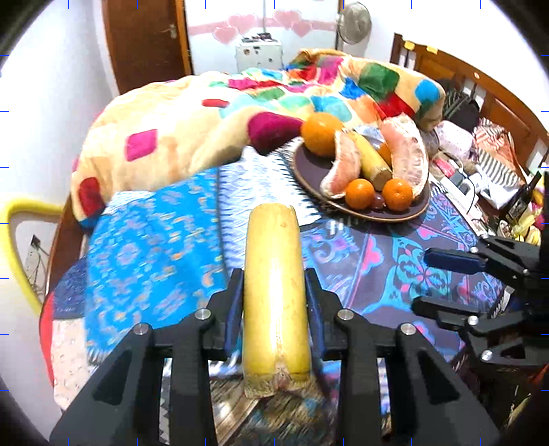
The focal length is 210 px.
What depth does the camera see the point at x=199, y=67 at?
143.1 centimeters.
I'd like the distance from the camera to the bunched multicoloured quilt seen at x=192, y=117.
44.4 centimeters.
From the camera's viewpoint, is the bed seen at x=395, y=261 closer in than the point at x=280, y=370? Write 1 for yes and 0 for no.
0
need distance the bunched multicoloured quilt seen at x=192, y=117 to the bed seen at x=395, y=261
50.8 centimeters.
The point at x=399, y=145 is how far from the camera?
21.8 centimeters.
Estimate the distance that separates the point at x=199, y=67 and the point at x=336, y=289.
204.7 centimeters.
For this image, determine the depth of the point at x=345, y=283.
17.5 centimeters.
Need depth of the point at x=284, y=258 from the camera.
10.7 centimeters.
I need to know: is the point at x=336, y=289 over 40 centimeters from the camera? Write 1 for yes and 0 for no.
0
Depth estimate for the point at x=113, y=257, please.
20.0 centimeters.
